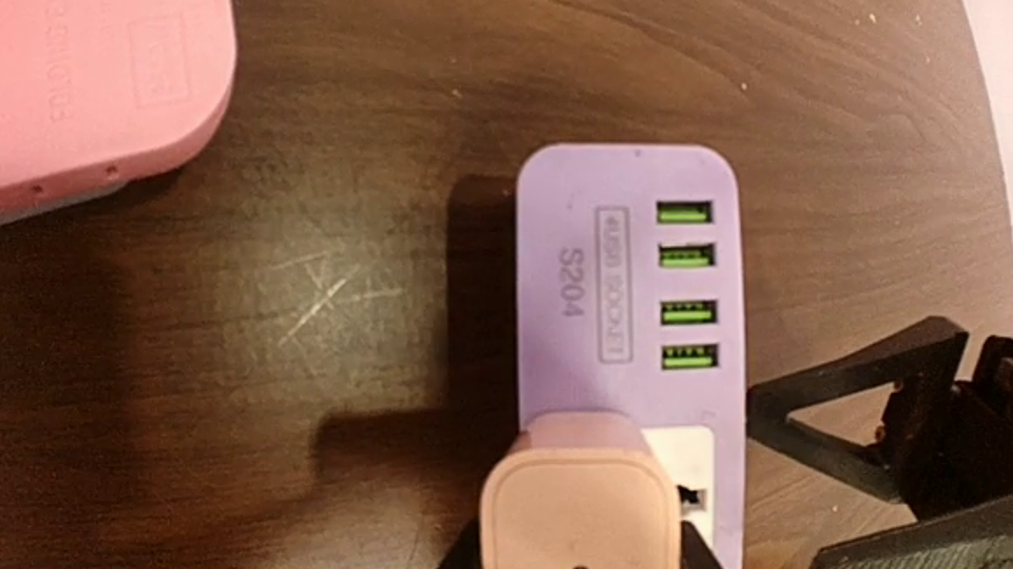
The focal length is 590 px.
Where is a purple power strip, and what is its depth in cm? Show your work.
Location: (596, 285)
Edge pixels: (519, 364), (744, 364)
Size in pixels = 744 − 519 = 225 px
True size ≈ 4.9 cm
Distance from the camera = focal length × true size / size in pixels = 590 × 4.9 / 225 = 12.8 cm
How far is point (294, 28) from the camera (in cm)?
12.4
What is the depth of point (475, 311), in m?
0.145
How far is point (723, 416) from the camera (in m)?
0.121
